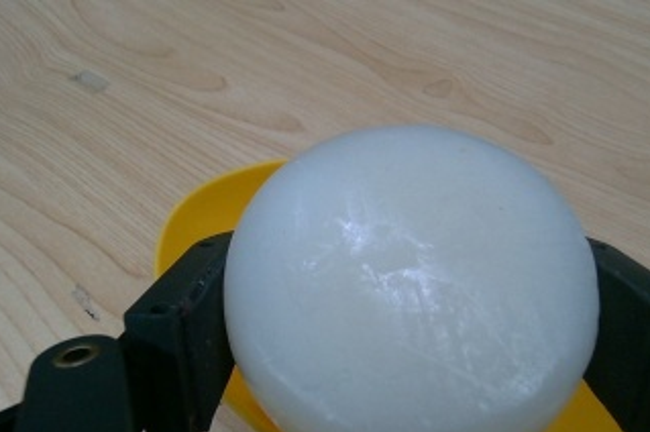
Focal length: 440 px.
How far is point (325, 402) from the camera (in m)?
0.064
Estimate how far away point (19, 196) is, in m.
0.193
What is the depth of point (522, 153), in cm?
19.4
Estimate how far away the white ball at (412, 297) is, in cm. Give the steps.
Real size ≈ 6.1 cm
Edges: (282, 428), (537, 173)
Apparent size = sqrt((537 - 282)^2 + (428 - 173)^2) = 361 px
Depth = focal length * real size / apparent size = 440 * 6.1 / 361 = 7.4 cm
